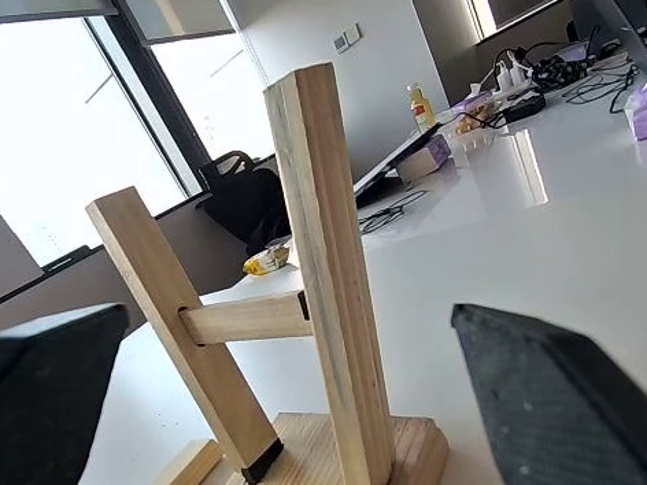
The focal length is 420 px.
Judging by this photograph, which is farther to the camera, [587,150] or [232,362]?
[587,150]

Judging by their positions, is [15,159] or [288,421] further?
[15,159]

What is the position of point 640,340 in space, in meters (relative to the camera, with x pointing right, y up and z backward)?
(0.200, -0.063, -0.269)

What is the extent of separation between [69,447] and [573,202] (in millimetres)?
560

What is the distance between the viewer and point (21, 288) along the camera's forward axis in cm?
133.5

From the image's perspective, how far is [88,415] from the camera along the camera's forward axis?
0.247 ft

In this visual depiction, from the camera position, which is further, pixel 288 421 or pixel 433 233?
pixel 433 233

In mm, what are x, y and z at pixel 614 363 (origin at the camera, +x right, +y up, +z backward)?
(44, -18, -64)

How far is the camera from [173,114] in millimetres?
2104

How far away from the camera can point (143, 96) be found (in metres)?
2.04

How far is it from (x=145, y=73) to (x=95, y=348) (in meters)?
2.28

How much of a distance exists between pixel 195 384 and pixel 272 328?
0.08 m

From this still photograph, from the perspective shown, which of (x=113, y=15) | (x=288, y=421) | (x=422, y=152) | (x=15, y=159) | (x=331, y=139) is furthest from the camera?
(x=113, y=15)

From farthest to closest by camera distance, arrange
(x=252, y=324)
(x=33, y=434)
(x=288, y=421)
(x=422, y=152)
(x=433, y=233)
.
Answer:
(x=422, y=152) > (x=433, y=233) > (x=288, y=421) > (x=252, y=324) > (x=33, y=434)

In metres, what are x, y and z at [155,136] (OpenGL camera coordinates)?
(-0.836, 0.522, -2.098)

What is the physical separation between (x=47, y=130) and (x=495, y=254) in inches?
72.87

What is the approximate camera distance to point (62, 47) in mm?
1850

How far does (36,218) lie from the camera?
61.31 inches

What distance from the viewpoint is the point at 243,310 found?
25.0 cm

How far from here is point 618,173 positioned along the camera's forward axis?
1.726 feet

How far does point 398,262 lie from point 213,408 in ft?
1.21

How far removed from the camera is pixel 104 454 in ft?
1.45

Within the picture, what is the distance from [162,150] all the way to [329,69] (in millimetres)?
2118
